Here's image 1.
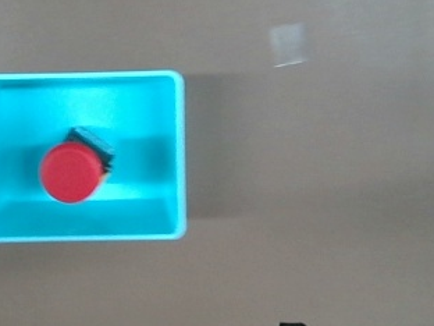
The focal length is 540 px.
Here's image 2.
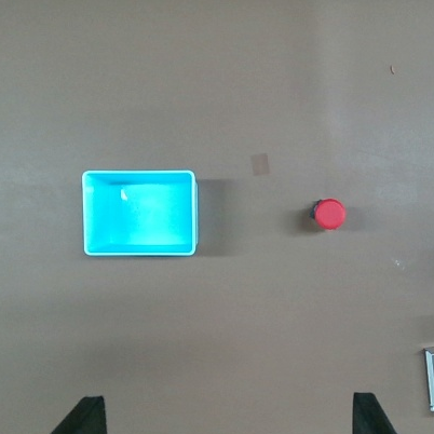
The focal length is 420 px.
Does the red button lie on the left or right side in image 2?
Right
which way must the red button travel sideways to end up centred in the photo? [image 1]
Right
